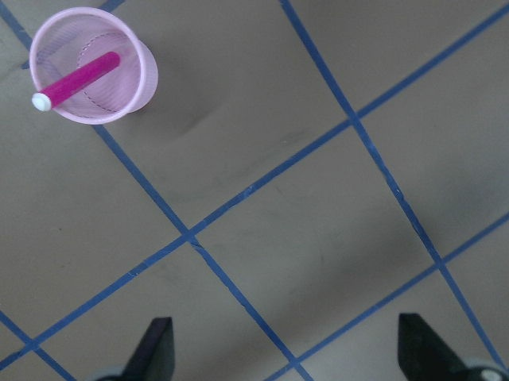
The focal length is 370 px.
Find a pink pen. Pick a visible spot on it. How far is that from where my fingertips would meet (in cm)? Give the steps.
Where the fingertips would meet: at (283, 323), depth: about 16.0 cm
Pink pen: at (52, 95), depth: about 28.8 cm
Forward = object depth - fingertip depth = 28.8 - 16.0 = 12.8 cm
Right of the fingertips: about -17.1 cm
Down from the fingertips: about -13.2 cm
Total distance = sqrt(forward^2 + right^2 + down^2) = sqrt(12.8^2 + (-17.1)^2 + (-13.2)^2) = 25.1 cm
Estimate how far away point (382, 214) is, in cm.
47.1
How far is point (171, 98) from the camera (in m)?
0.40
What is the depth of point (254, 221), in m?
0.45
